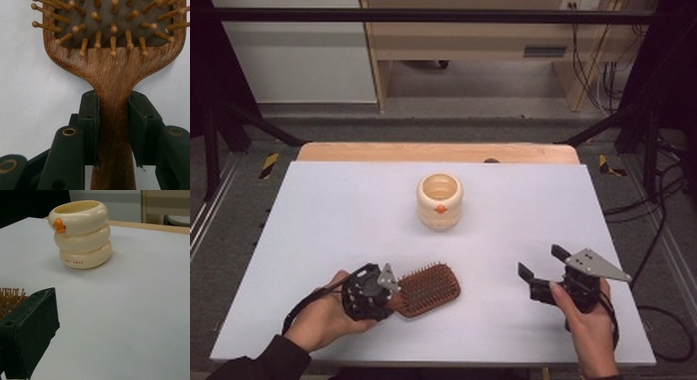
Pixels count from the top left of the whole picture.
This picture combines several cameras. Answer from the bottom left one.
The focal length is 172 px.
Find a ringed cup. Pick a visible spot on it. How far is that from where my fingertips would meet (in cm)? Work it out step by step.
Where the fingertips would meet: pixel (127, 298), depth ≈ 11.2 cm
Ringed cup: pixel (81, 232), depth ≈ 26.8 cm
Forward = object depth − fingertip depth = 26.8 − 11.2 = 15.6 cm
Right of the fingertips ≈ -5.9 cm
Down from the fingertips ≈ -9.1 cm
Total distance = √(forward² + right² + down²) = √(15.6² + (-5.9)² + (-9.1)²) = 19.0 cm
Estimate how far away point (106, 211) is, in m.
0.29
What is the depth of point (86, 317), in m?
0.23
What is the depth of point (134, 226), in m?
0.50
